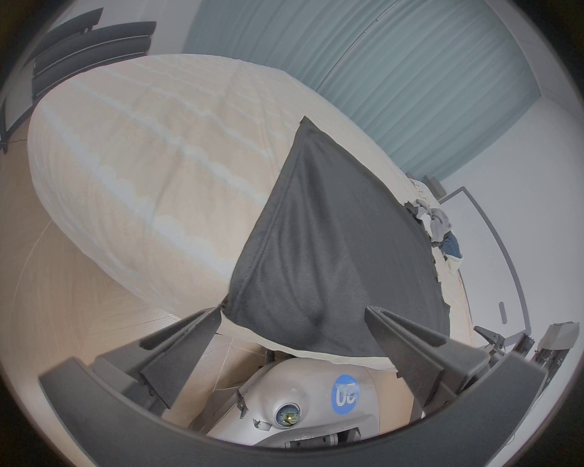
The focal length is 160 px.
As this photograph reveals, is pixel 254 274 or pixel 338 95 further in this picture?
pixel 338 95

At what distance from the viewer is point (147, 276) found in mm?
101

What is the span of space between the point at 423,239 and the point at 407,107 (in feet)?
4.890

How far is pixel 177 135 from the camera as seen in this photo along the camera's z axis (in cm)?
13.1

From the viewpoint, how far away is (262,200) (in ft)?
0.509

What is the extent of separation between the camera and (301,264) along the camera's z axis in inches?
5.54

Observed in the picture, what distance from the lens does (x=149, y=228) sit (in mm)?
93

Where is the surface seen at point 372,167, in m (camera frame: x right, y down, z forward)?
(0.287, -0.232, 0.496)

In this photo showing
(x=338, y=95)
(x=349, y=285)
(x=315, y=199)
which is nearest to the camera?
(x=349, y=285)

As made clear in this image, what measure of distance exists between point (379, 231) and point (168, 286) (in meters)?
0.319

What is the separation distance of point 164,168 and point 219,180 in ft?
0.172

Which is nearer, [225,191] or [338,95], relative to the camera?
[225,191]

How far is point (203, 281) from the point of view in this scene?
106mm

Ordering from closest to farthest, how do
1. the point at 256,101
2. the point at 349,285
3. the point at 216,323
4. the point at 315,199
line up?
the point at 216,323, the point at 349,285, the point at 315,199, the point at 256,101

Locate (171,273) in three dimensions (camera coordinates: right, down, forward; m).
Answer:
(-0.090, 0.030, 0.100)

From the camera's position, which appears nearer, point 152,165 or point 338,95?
point 152,165

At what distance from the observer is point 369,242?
9.17 inches

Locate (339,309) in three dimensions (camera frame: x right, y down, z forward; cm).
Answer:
(4.8, 7.5, 14.5)

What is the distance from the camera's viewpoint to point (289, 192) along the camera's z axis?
0.175m

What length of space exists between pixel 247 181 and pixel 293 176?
6.3cm

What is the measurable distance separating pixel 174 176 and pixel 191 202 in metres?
0.031

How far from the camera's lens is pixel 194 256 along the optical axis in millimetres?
104

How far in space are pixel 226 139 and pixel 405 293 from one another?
0.377 meters
